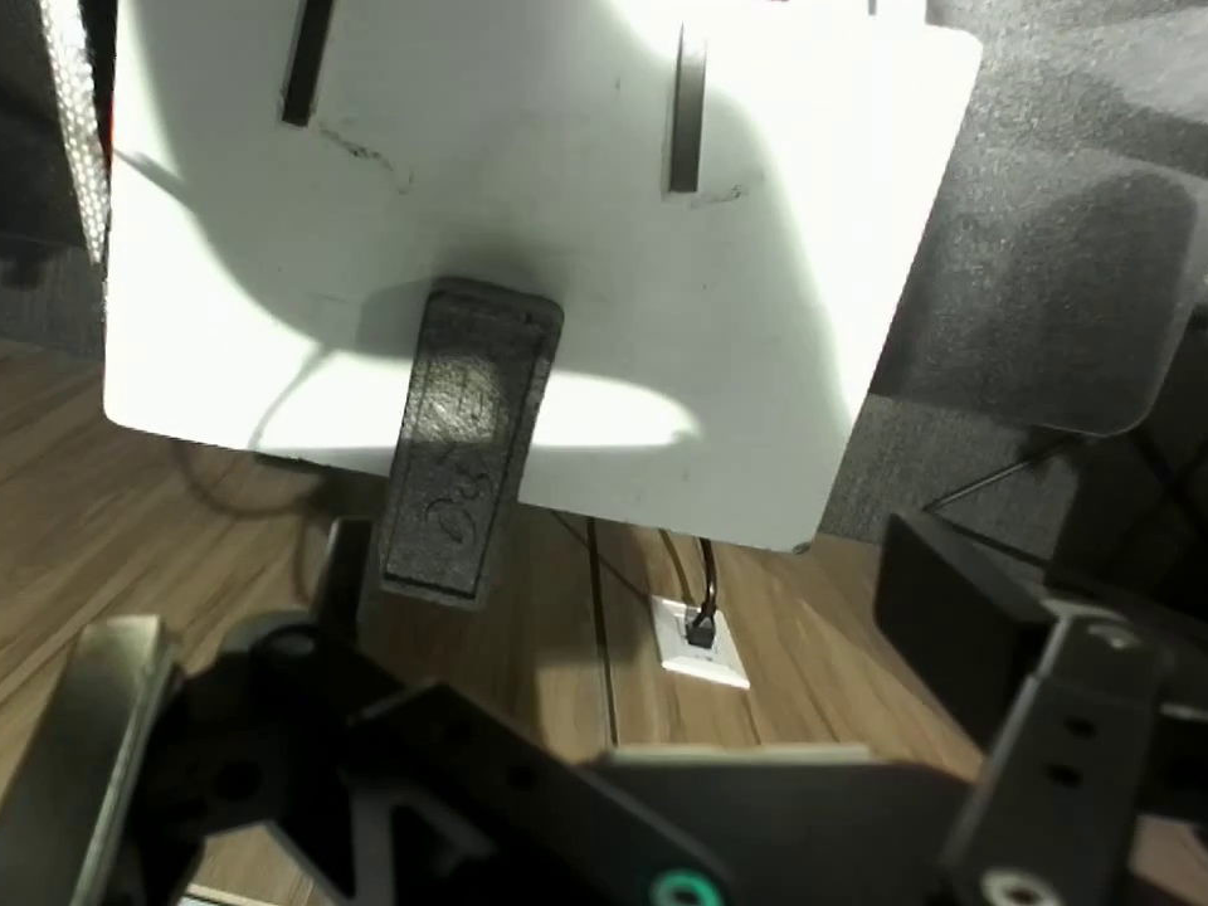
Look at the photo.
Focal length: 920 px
Suppose a light puff of air blows the black block at (x=471, y=441) slightly toward the camera's right. Do the black block at (x=471, y=441) and the wall socket end up further apart or closer together?
a) further apart b) closer together
Answer:
b) closer together
Someone meant to say 'the right one' of the black block at (x=471, y=441) and the wall socket, as the camera sees them, but said 'the left one' by mistake. Which did they intend, the black block at (x=471, y=441) or the wall socket?
a) the wall socket b) the black block
Answer:
a) the wall socket
If you scatter-plot the objects' pixel coordinates on matplotlib's default y-up axes without inverting them, which of the wall socket or the black block at (x=471, y=441) is plotted higher?
a) the wall socket b) the black block
Answer:
a) the wall socket
With y measured upward from the image's bottom edge, is the y of the wall socket less than the y of the black block at (x=471, y=441)?
a) yes b) no
Answer:
a) yes
If a cord tied at the lens exactly reached the wall socket, would it be too short for the black block at (x=471, y=441)?
a) yes b) no
Answer:
b) no
